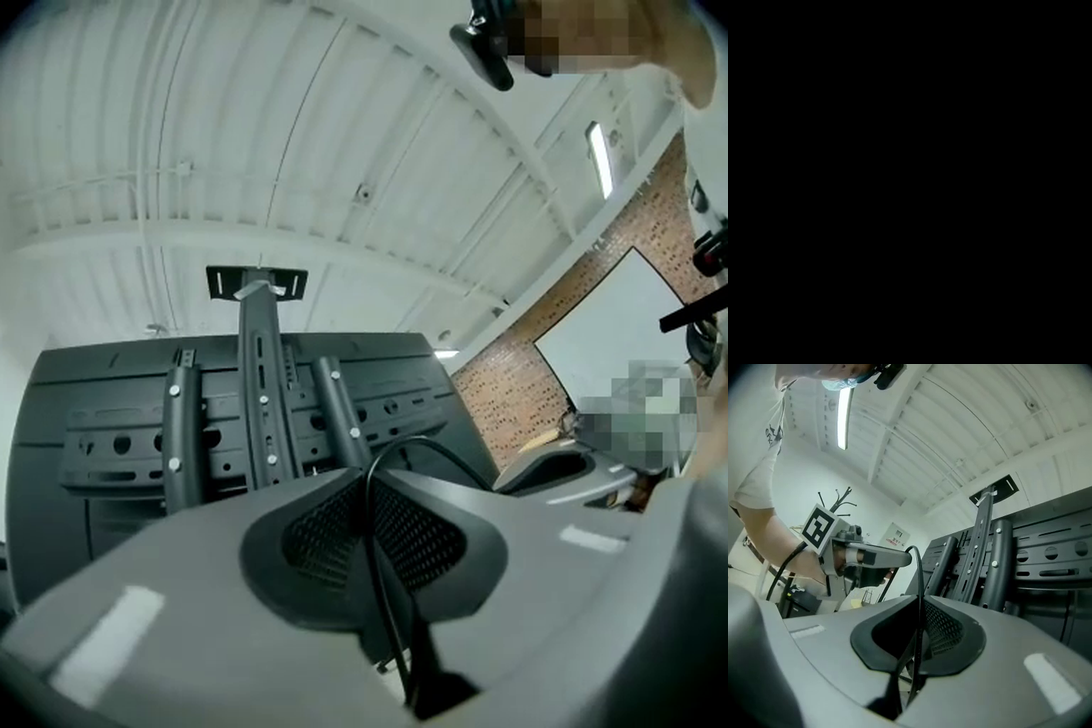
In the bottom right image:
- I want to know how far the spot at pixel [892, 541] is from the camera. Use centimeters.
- 210.4 centimeters
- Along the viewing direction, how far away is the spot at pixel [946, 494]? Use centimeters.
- 186.2 centimeters
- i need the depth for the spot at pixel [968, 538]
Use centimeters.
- 47.8 centimeters
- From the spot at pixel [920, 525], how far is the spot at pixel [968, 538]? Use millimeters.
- 1995 millimeters
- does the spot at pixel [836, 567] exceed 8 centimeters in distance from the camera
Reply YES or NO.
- YES
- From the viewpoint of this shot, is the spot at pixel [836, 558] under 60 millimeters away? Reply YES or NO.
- NO
